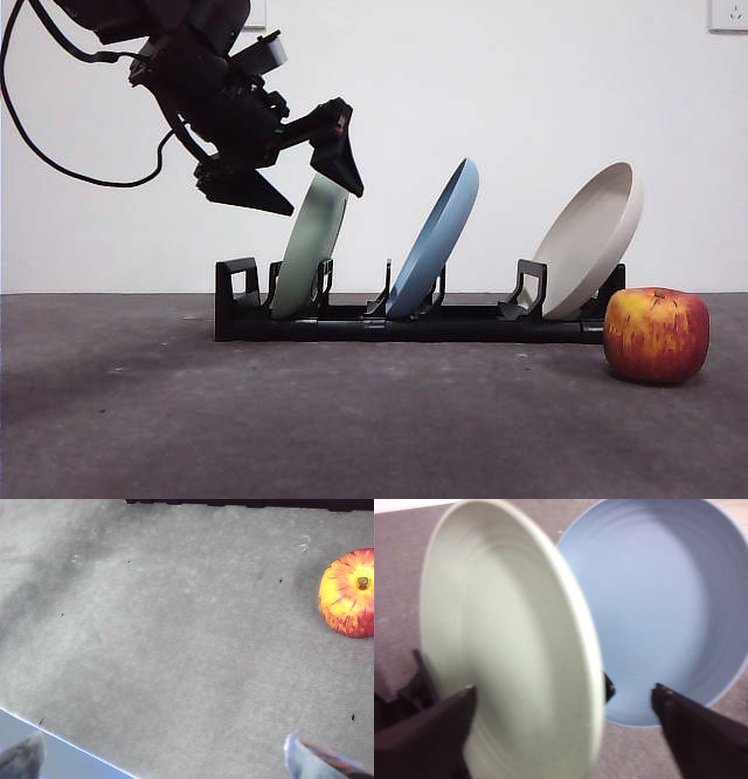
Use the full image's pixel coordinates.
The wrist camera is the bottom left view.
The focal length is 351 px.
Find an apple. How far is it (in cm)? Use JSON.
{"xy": [364, 592], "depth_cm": 28.2}
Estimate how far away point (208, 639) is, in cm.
39.6
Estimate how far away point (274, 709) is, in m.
0.337
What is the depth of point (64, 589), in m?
0.533
